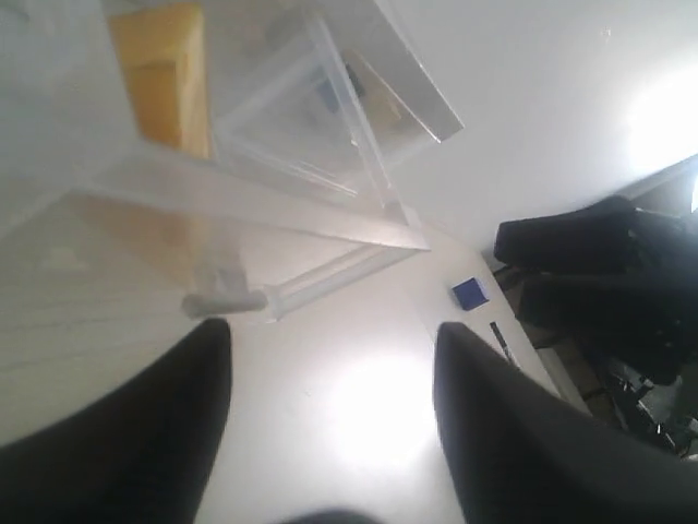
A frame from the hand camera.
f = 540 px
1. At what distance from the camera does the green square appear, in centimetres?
no green square visible
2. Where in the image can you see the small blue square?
[469, 293]
